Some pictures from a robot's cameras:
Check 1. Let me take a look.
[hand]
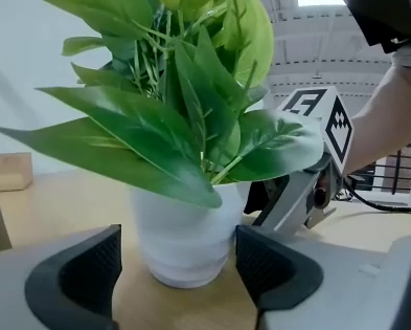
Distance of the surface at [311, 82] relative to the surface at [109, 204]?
5.426 m.
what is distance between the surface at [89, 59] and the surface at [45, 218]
0.586 m.
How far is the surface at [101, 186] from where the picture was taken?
0.322 m.
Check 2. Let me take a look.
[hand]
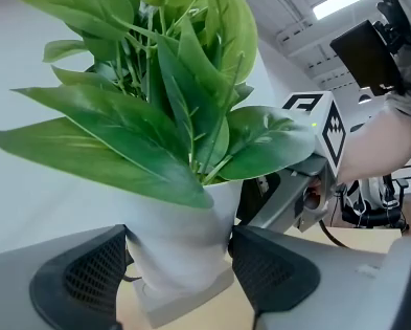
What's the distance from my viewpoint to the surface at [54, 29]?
0.436 m.
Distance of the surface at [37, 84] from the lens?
0.427 m.
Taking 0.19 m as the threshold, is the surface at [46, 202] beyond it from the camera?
Yes.
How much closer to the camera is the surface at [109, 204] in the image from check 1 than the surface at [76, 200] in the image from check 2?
0.307 m.
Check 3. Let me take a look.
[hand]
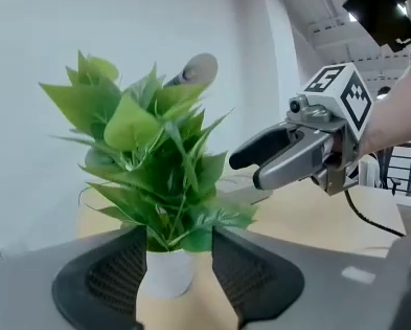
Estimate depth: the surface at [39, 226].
0.475 m.
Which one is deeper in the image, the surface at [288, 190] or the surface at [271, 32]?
The surface at [271, 32].
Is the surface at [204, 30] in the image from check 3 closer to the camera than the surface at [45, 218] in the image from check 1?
No.
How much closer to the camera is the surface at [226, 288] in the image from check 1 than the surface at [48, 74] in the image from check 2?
0.343 m.
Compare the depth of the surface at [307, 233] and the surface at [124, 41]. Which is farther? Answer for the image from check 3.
The surface at [124, 41].
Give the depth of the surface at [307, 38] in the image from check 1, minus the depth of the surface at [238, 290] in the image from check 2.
1.992 m.
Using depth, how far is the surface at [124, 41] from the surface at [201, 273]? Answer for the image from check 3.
0.967 m.
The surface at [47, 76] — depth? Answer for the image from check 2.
0.457 m.
